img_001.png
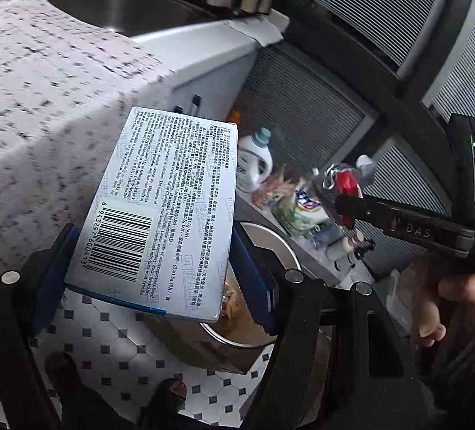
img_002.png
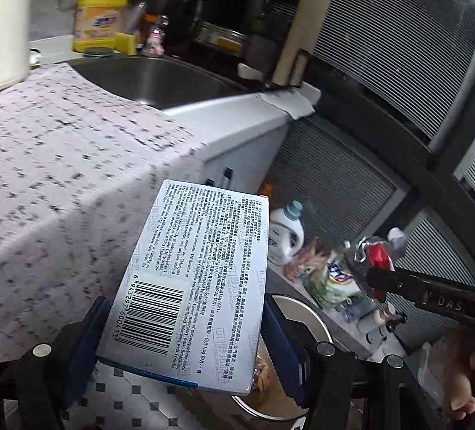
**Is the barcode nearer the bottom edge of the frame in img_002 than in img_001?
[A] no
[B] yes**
[B]

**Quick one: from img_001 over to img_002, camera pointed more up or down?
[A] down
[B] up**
[B]

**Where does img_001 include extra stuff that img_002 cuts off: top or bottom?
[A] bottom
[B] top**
[A]

